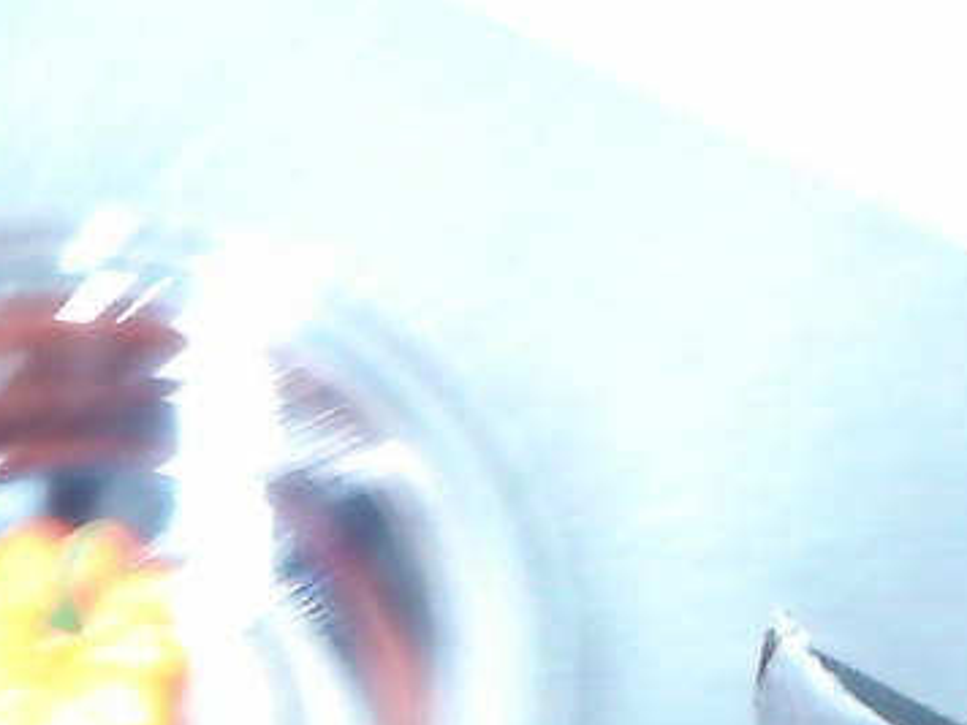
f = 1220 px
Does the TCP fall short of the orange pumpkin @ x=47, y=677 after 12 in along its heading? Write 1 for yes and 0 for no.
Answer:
0
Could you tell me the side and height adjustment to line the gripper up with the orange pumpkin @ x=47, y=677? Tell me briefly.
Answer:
Translate 2.8 in left and 3.8 in down.
